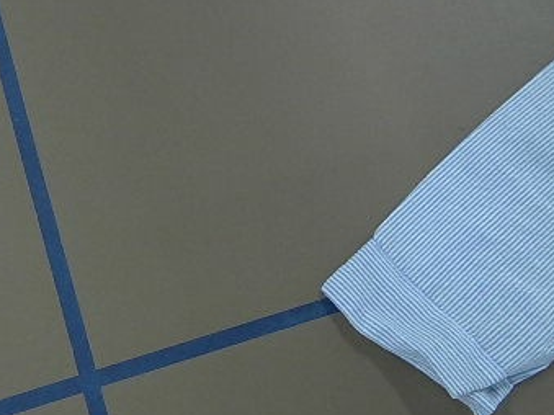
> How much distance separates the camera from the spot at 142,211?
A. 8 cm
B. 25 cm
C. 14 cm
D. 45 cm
D
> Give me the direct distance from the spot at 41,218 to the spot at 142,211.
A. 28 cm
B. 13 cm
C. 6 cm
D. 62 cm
C
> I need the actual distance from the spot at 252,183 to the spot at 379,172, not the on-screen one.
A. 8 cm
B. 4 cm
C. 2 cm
A
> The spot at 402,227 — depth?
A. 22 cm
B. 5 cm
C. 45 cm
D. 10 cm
C
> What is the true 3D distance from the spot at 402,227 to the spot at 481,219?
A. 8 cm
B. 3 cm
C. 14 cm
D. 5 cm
D
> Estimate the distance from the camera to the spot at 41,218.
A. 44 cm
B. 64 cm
A
